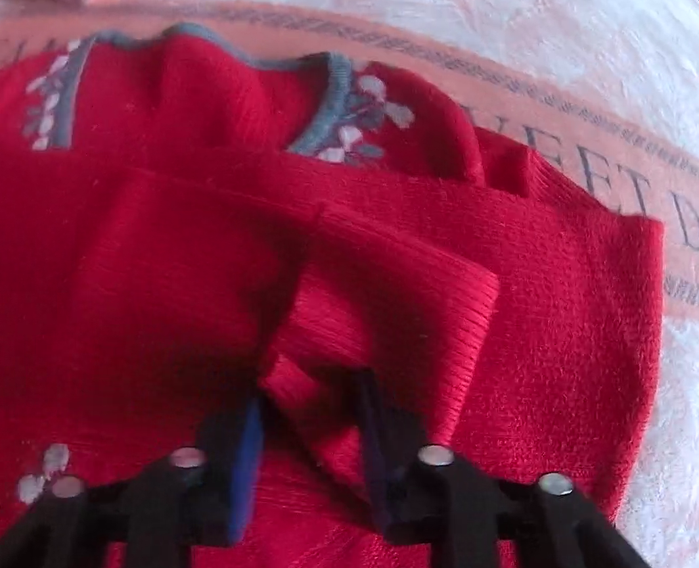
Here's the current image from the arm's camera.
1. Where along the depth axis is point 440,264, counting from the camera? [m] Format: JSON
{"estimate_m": 0.120}
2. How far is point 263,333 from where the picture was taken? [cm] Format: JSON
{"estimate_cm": 12.5}
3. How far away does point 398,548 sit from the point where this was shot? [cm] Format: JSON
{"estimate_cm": 11.8}
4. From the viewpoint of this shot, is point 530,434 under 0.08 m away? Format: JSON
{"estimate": false}
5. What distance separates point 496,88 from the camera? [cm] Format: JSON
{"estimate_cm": 20.6}
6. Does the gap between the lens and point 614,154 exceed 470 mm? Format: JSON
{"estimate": false}
